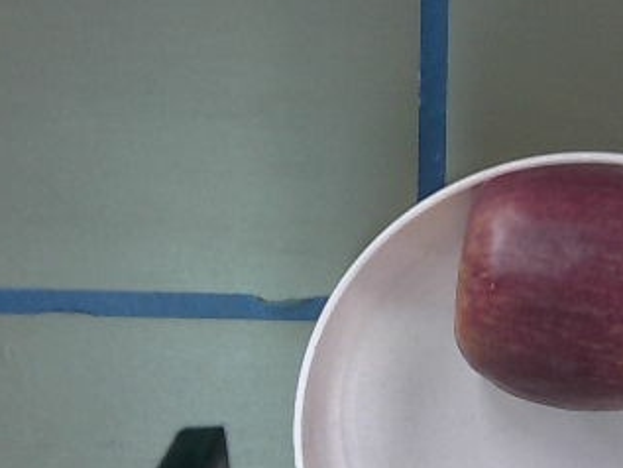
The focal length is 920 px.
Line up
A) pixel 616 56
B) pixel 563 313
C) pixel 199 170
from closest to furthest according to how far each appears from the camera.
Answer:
pixel 563 313 < pixel 616 56 < pixel 199 170

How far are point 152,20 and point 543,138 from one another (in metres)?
0.143

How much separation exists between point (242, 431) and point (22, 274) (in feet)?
0.326

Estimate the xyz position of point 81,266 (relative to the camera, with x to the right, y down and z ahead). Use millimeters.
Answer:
(-83, 12, 351)

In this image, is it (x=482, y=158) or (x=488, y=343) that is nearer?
(x=488, y=343)

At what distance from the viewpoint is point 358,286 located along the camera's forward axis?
31.5 cm

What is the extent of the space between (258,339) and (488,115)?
0.385 feet

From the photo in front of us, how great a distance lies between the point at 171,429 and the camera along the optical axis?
0.356 m

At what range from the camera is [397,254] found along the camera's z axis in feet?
1.032

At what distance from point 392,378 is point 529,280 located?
3.91 inches

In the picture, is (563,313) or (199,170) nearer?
(563,313)

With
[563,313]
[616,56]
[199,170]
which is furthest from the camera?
[199,170]

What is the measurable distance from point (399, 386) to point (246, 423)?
0.061 metres

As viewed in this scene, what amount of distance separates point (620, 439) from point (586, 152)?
0.106m

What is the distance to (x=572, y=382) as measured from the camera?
25.2 cm

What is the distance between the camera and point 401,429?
0.336m

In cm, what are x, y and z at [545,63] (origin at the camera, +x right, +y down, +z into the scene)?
(8.1, -5.9, 31.3)

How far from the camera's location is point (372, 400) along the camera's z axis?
13.14 inches

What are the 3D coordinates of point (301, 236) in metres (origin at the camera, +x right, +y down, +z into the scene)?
(-0.003, 0.001, 0.336)

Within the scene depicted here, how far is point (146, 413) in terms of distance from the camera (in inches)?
14.03

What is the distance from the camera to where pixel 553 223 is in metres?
0.249

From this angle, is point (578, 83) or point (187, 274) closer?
point (578, 83)

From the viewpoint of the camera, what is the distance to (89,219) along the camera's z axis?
0.347 meters
